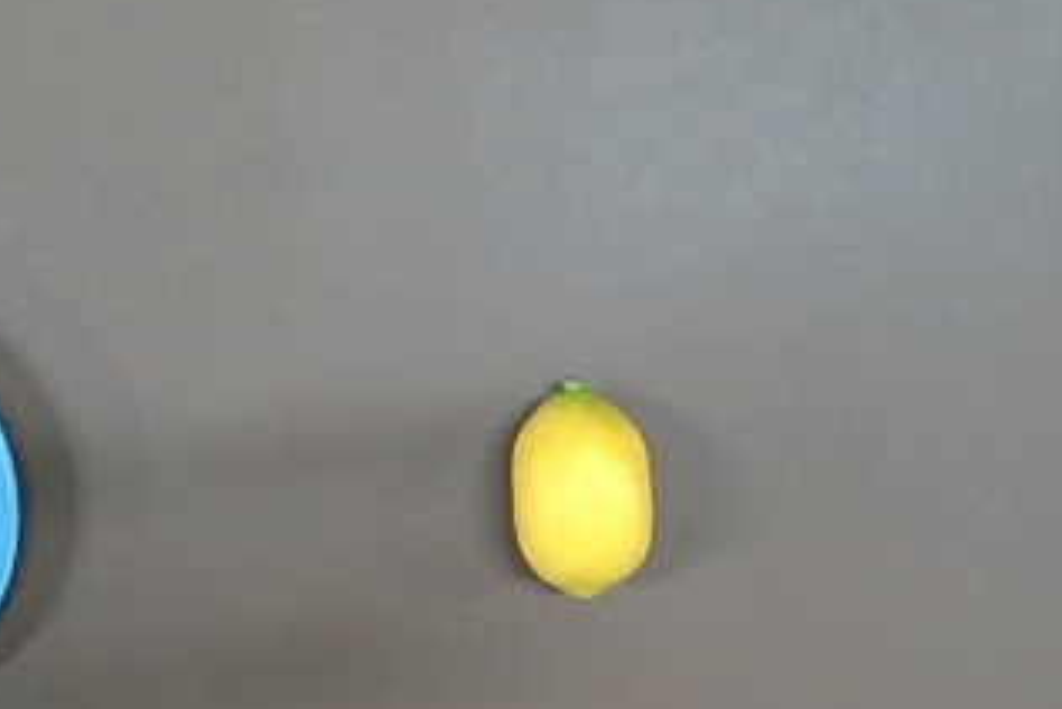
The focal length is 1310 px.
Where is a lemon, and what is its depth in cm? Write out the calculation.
Position in the image: (583, 485)
Edges: (583, 384), (583, 596)
Size in the image = 596 - 384 = 212 px
Actual size ≈ 9.2 cm
Depth = focal length · actual size / size in the image = 1310 · 9.2 / 212 = 56.8 cm
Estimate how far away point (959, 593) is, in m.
0.598
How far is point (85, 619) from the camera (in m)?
0.618
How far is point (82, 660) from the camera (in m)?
0.622
